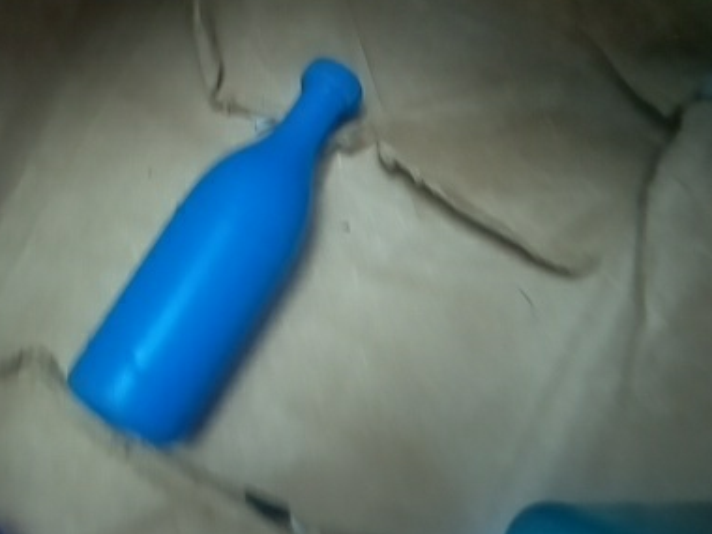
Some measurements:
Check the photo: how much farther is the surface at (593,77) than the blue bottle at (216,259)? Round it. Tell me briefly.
Depth difference is 5 centimeters.
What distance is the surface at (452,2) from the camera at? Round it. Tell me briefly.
The camera is 19 centimeters from the surface at (452,2).
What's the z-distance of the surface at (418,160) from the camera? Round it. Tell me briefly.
I'd say 18 centimeters.
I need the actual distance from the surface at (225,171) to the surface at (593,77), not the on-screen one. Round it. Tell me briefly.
11 centimeters or so.
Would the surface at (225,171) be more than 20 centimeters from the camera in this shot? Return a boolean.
False
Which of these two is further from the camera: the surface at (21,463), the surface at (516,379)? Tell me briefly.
The surface at (516,379).
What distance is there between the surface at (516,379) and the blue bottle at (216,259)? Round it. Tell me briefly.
Looks like 9 centimeters.
